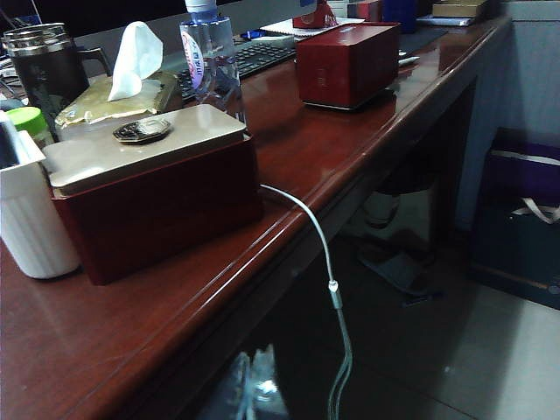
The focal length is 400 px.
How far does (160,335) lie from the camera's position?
0.269 metres

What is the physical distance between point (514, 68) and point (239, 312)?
122.8cm

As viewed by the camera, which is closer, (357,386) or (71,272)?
(71,272)

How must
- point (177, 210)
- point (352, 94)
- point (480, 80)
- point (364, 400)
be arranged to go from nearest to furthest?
1. point (177, 210)
2. point (352, 94)
3. point (364, 400)
4. point (480, 80)

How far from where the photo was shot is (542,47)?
43.94 inches

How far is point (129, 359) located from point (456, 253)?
60.05 inches

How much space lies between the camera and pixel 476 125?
1.329 m

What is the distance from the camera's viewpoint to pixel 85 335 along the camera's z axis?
27.5 centimetres

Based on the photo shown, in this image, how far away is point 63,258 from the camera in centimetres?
32.0

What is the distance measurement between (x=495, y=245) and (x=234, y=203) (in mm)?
1220

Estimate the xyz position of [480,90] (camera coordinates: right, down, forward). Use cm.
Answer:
(61.9, -37.4, 126.5)

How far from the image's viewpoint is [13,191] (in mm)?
282

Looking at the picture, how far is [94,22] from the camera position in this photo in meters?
0.612

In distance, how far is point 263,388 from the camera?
0.269 ft

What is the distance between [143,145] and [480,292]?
4.511 feet

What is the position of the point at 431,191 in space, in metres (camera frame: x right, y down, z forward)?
(0.489, -0.058, 1.328)

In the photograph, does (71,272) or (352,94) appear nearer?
(71,272)
